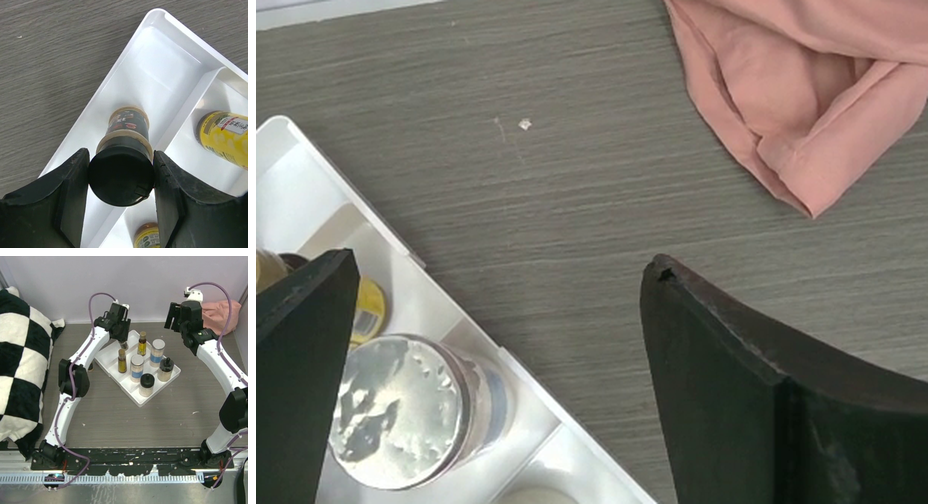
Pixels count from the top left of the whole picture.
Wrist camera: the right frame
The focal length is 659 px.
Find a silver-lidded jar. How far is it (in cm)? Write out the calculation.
Location: (399, 409)
Edge pixels: (407, 487), (438, 344)
Size in the image = √((438 − 407)² + (487 − 344)²) = 146 px
True size ≈ 5.2 cm
Depth = focal length × true size / size in the image = 659 × 5.2 / 146 = 23.5 cm
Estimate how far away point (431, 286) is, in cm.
41.4
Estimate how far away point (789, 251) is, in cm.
39.2
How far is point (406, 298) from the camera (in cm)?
41.4
